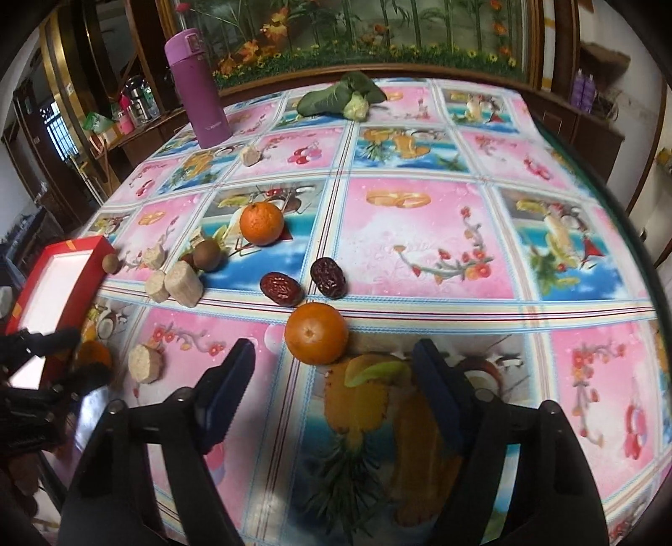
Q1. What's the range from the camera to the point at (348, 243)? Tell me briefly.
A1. About 7.2 in from the camera.

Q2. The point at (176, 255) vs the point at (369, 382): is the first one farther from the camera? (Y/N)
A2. Y

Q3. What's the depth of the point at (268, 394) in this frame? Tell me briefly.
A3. 4.9 in from the camera.

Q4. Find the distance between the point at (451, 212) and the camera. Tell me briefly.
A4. Somewhere near 7.4 in.

